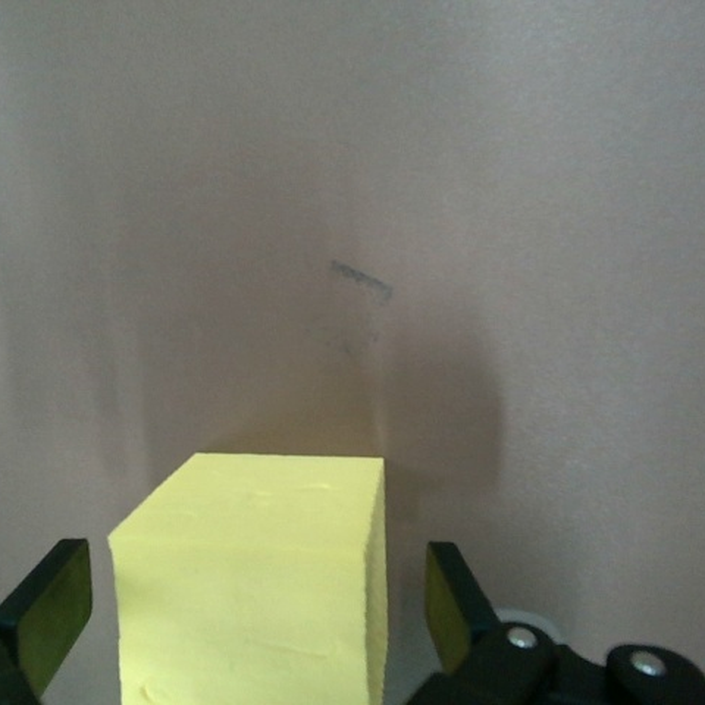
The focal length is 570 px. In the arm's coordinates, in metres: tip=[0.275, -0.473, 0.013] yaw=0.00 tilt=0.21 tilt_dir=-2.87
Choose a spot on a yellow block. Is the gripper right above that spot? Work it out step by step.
Yellow block: at (253, 589)
Going straight down, the gripper lands at: (258, 574)
Error right in the picture ≈ 0.009 m
Error up in the picture ≈ 0.018 m (measured parallel to the ground, though from here the point appears below the landing spot)
Picture right, in the arm's axes = (cos(yaw), sin(yaw)) = (cos(0.00), sin(0.00)) = (1.000, 0.000)
Picture up, in the arm's axes = (-sin(yaw), cos(yaw)) = (0.000, 1.000)
Move = error right · picture right + error up · picture up = 0.009 · (1.000, 0.000) + 0.018 · (0.000, 1.000) = (0.009, 0.018) m
New position = tip + move = (0.275, -0.473) + (0.009, 0.018) = (0.284, -0.455) m
Length of the move = √(0.009² + 0.018²) = 0.02012 m
Lined up (within 0.02 m)? 0.02012 ≥ 0.02, so no
